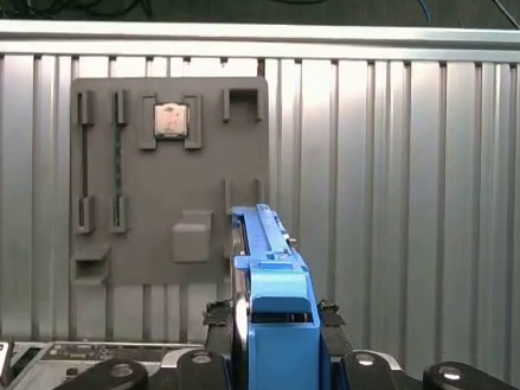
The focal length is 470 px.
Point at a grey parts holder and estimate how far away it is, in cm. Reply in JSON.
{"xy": [169, 153], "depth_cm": 49.2}
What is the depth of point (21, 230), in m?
0.497
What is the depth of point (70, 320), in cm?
50.0
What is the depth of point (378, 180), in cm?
50.7
